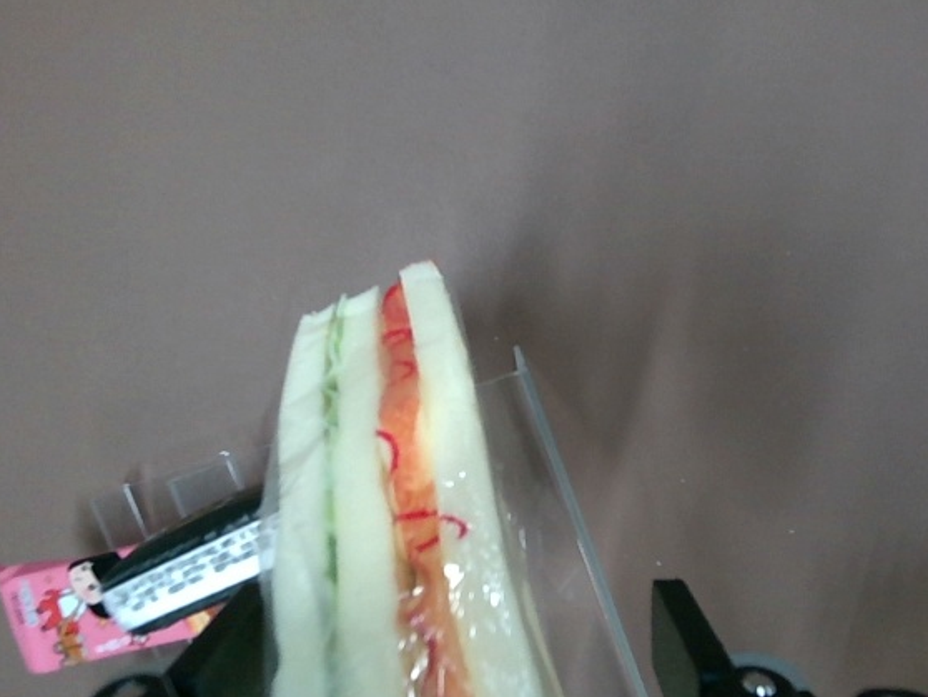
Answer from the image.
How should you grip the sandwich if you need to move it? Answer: Close the gripper gently around its sides, since soft bread squashes easily and the filling could be squeezed out.
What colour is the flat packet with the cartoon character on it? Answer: The packet with the cartoon character is pink.
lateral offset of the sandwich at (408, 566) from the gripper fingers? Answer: Close to 1.2 centimeters to the left.
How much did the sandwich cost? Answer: I can't tell its price from the photo.
